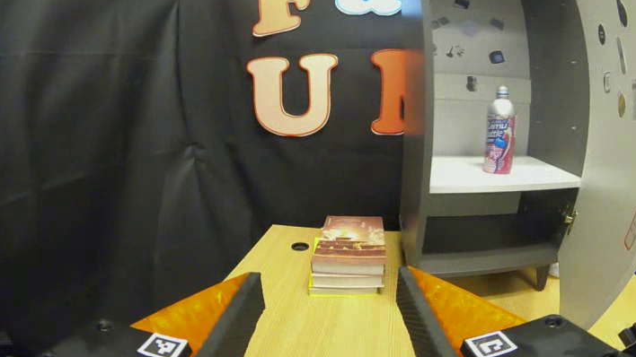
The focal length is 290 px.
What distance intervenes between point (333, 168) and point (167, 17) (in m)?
0.303

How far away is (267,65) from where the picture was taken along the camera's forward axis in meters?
0.292

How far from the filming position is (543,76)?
6.55 inches

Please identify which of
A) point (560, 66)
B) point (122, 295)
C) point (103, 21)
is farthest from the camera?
point (122, 295)

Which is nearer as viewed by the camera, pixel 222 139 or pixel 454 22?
pixel 454 22

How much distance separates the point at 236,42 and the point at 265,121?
0.375ft

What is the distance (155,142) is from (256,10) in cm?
21.3

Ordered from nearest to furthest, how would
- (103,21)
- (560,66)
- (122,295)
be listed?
(560,66)
(103,21)
(122,295)

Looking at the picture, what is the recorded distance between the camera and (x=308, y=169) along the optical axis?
0.318 metres

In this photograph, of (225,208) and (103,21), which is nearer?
(103,21)

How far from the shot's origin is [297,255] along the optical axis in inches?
10.69

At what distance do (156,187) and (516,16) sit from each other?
1.418 ft

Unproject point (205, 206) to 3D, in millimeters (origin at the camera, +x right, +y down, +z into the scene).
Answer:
(-146, 44, 353)

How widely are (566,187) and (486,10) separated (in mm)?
179

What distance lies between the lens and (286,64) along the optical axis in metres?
0.288

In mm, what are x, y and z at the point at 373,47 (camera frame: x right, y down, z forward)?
(57, -154, 265)

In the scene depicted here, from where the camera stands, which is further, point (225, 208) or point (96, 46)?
point (225, 208)

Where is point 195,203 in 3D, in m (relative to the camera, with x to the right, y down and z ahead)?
(-0.156, 0.039, 0.345)

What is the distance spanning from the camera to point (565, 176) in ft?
0.468

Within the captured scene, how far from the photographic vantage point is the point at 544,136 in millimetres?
178

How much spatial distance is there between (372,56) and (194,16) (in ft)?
0.772

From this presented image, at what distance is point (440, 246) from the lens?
20.0 centimetres

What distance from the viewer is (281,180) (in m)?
0.329
